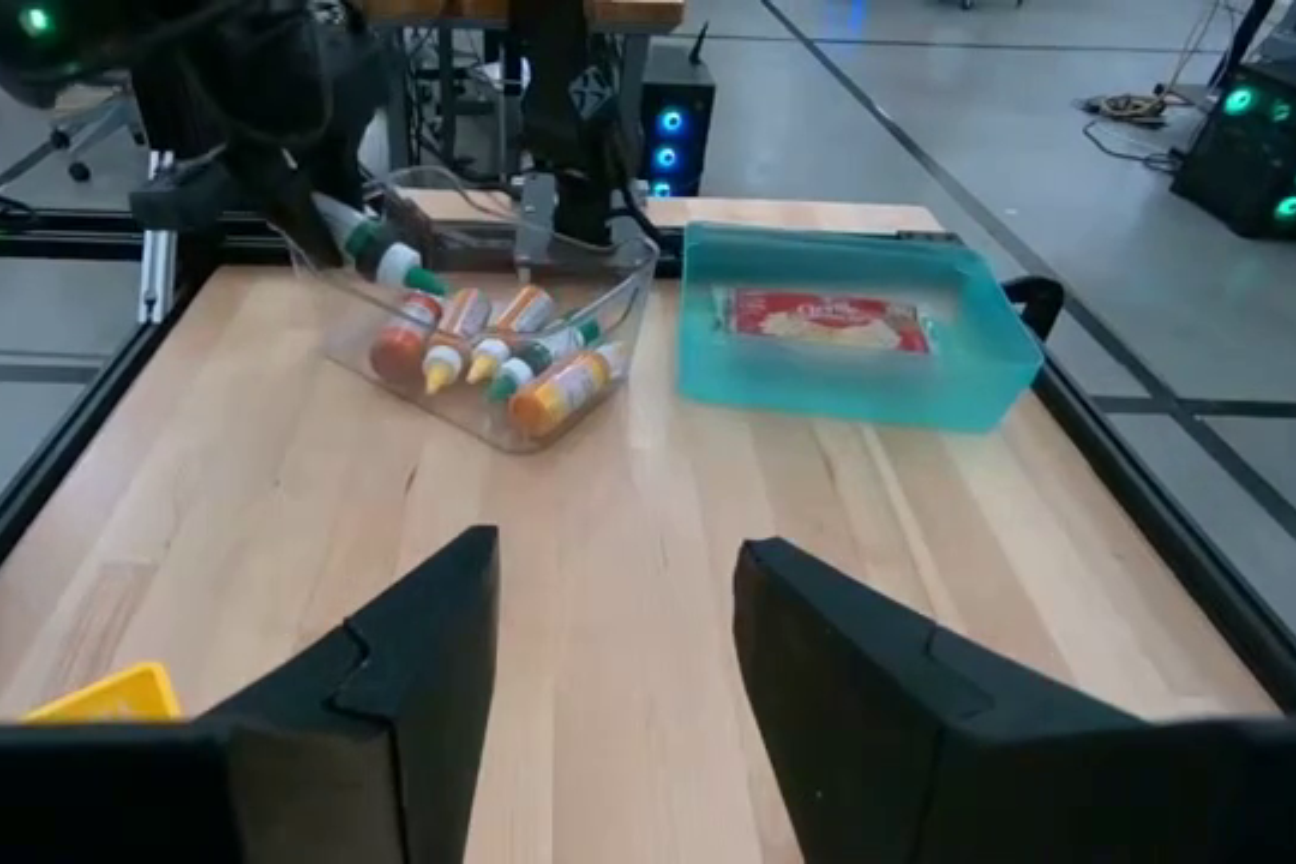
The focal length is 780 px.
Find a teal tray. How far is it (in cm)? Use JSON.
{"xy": [951, 387], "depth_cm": 55.3}
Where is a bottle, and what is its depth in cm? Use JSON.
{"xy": [546, 404], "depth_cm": 53.2}
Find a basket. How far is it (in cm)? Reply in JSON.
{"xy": [493, 253], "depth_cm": 73.7}
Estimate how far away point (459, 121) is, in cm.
312.6
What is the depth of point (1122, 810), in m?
0.04
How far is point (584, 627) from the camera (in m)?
0.44
